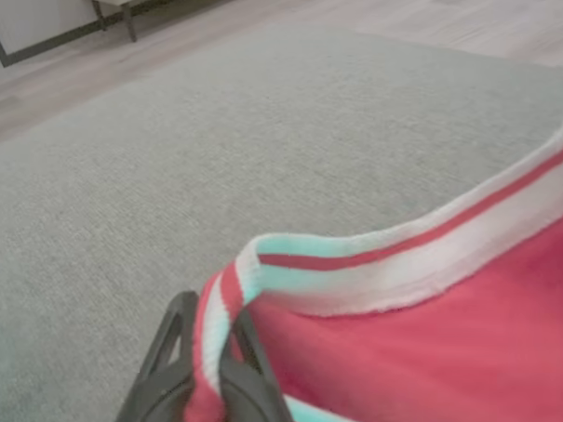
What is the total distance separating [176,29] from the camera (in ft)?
5.999

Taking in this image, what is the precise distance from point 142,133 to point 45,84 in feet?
4.944

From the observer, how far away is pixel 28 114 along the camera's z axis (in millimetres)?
1408

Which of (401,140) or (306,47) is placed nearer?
(401,140)

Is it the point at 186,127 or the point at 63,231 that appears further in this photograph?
the point at 186,127

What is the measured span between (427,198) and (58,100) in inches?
58.86

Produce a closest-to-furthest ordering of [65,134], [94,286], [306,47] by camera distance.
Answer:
[94,286], [65,134], [306,47]

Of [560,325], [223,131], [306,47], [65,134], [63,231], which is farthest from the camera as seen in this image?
[306,47]

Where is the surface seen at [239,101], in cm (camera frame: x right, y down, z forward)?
(-3.3, -8.3, 36.6)

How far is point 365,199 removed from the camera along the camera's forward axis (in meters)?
0.241

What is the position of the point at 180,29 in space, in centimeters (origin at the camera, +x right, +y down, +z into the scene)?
(-39.3, -69.7, 182.0)

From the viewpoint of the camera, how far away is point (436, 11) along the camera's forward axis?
154.2 cm

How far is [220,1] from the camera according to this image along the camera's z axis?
201.5cm

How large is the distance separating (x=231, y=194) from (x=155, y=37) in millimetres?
1705

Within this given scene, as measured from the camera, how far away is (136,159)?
32.0cm

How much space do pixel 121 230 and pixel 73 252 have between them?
30 mm

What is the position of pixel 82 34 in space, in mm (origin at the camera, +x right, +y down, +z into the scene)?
(-854, -763, 1961)

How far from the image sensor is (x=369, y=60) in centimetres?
39.8

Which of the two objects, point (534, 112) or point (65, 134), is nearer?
point (534, 112)

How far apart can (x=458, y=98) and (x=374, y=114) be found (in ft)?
0.172

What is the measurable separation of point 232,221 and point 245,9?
5.924 feet

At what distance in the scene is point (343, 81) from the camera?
0.368m

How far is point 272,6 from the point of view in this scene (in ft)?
6.086
